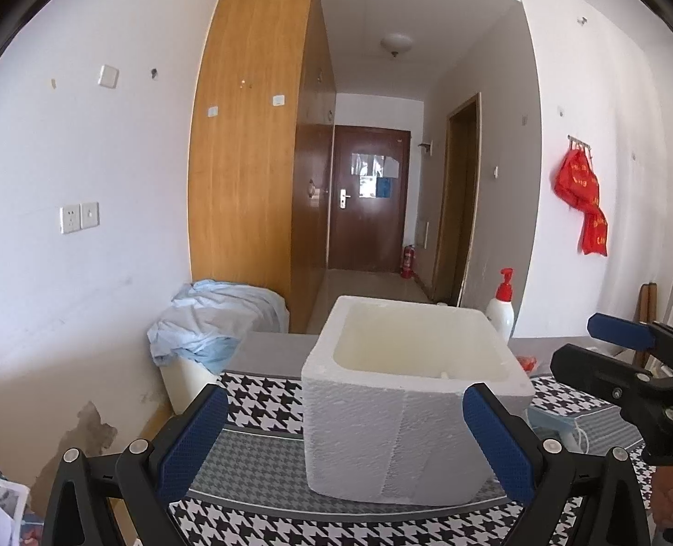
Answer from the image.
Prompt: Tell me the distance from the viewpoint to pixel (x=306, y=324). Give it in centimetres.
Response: 217.3

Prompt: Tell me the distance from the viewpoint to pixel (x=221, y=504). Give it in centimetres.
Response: 19.9

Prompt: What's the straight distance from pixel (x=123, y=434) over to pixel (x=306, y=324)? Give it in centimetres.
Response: 156.5

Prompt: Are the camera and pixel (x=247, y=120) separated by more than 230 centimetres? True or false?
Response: False

